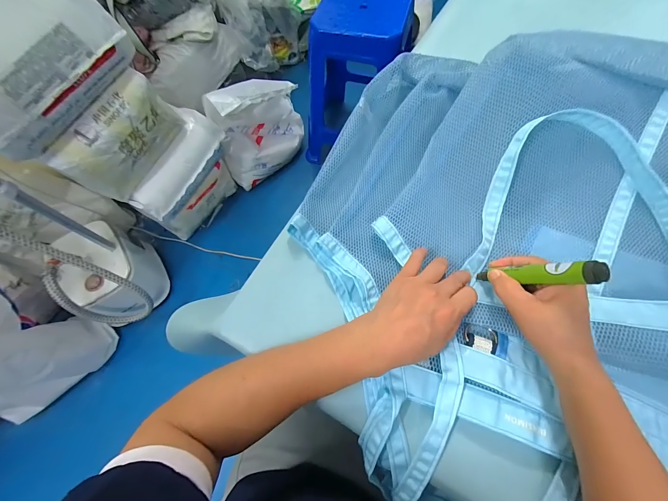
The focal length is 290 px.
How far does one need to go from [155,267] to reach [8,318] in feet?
1.279

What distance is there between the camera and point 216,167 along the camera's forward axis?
1.108 metres

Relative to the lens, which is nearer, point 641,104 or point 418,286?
point 418,286

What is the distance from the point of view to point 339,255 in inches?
13.73

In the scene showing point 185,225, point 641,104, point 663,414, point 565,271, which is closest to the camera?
point 565,271

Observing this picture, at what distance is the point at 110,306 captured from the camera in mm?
887

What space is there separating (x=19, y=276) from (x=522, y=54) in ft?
4.352

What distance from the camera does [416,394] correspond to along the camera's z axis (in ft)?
0.953

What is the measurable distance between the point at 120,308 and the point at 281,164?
2.558 feet

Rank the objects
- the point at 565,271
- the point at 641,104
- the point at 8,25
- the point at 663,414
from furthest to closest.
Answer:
the point at 8,25 → the point at 641,104 → the point at 663,414 → the point at 565,271

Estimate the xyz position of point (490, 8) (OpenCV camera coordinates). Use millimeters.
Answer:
(295, -453, 547)

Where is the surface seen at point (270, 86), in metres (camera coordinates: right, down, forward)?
(-0.237, -0.607, 1.082)

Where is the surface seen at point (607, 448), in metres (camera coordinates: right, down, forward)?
(0.213, 0.154, 0.227)

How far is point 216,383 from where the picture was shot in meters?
0.261

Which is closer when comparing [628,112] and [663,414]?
[663,414]

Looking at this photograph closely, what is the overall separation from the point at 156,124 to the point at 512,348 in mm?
972

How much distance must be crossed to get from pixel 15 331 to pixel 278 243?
0.813 metres

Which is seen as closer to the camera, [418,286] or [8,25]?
[418,286]

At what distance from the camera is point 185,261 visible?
1.126 meters

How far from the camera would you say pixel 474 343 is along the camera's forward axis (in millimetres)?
295

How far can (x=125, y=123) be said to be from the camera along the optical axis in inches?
29.80

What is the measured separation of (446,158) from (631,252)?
0.228m

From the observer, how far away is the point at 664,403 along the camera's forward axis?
273 millimetres
